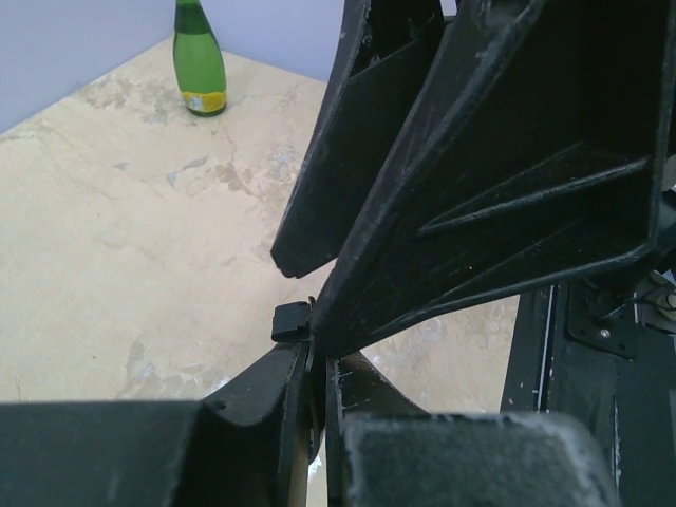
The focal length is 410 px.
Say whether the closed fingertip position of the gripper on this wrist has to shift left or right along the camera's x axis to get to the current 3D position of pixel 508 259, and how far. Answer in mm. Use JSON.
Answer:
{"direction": "right", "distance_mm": 48}

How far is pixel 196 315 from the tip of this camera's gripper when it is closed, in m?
0.298

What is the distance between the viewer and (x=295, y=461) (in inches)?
2.38

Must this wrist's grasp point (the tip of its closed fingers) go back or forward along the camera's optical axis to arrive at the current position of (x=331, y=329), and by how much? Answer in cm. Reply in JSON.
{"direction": "back", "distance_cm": 5.1}

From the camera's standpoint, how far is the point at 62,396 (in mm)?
349

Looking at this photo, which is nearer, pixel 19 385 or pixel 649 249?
pixel 649 249

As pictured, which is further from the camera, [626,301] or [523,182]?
[626,301]

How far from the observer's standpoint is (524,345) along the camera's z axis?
42.5cm

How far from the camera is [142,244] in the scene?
45.7 centimetres

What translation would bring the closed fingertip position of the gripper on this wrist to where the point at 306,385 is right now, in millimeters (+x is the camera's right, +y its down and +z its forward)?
(0, 2, -64)

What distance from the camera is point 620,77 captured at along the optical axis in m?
0.076

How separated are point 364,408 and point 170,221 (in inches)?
19.56

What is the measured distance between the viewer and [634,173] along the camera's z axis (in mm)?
84

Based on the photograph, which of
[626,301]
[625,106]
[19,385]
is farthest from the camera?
[626,301]

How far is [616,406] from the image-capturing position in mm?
384

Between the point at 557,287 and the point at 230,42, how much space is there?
714 mm

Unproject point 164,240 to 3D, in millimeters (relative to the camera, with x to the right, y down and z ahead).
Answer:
(-204, -19, 464)

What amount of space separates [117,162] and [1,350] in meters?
0.268

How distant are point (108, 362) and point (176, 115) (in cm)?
39.3

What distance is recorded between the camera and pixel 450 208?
0.287 feet

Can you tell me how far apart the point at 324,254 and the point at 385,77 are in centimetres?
5.5

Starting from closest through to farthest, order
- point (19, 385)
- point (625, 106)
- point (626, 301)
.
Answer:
1. point (625, 106)
2. point (19, 385)
3. point (626, 301)

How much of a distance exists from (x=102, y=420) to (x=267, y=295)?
1.333 feet

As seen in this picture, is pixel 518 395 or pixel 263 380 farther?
pixel 518 395

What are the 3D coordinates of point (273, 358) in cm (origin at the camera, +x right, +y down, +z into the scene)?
(-1.8, 2.5, 10.1)

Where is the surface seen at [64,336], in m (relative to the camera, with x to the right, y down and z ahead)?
(-0.263, 0.075, 0.382)

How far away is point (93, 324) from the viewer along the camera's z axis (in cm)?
39.2
